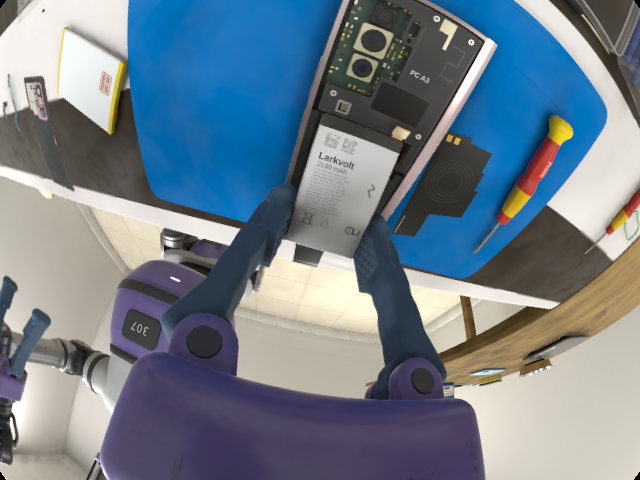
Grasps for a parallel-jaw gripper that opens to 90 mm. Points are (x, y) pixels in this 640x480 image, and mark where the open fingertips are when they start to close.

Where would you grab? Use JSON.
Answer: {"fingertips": [[489, 177], [539, 199]]}

